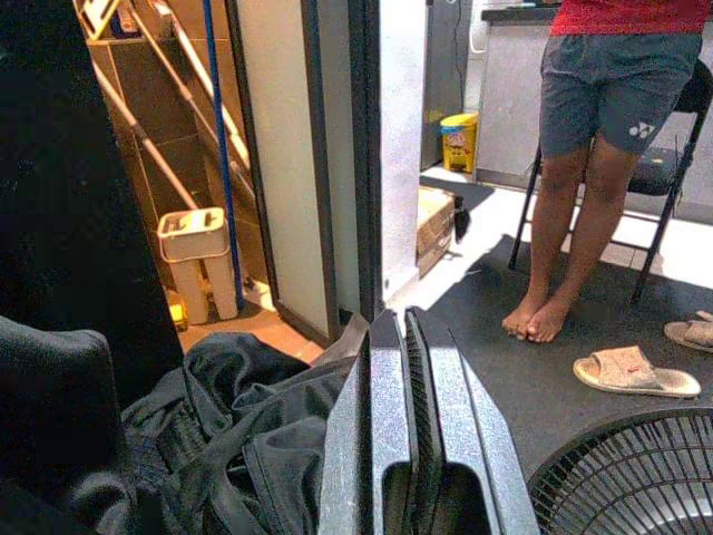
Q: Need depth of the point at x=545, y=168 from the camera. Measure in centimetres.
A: It's roughly 125.5 centimetres from the lens.
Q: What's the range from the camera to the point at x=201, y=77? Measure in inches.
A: The camera is 49.9 inches from the point at x=201, y=77.
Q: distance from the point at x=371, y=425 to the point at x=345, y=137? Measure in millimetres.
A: The distance is about 1024 millimetres.
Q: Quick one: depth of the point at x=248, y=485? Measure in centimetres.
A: Estimated at 30.3 centimetres.
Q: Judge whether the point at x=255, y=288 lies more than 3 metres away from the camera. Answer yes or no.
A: no
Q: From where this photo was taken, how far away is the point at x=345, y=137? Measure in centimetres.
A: Around 104.5 centimetres.
